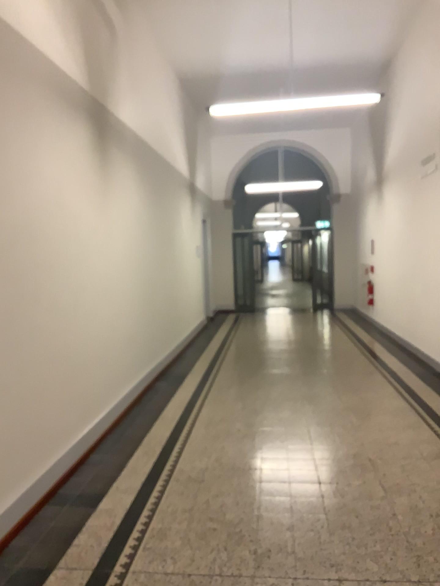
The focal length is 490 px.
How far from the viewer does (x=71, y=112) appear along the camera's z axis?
3844mm

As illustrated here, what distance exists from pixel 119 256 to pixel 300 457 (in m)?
2.59

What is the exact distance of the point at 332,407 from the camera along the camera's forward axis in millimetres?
4766

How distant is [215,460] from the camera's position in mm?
3676

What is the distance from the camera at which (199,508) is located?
3.00m

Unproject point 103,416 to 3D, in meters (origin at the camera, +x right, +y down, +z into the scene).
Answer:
(-1.02, 1.15, 4.32)

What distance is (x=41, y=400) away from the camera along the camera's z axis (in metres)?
3.19

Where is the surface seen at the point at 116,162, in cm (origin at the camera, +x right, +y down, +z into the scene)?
(-101, -123, 488)

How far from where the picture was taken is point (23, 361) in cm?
298

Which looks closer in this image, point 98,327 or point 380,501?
point 380,501

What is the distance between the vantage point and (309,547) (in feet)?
8.43

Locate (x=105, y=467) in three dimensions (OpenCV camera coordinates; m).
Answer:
(-0.83, 1.32, 3.60)

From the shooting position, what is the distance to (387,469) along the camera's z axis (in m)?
3.44

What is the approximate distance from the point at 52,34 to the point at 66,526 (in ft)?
10.9

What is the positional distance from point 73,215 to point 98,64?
1630mm

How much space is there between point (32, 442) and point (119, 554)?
2.98ft

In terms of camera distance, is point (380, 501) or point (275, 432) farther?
point (275, 432)

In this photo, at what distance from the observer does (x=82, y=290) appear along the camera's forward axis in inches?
155

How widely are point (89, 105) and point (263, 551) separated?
3.66m

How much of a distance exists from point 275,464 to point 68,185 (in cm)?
259
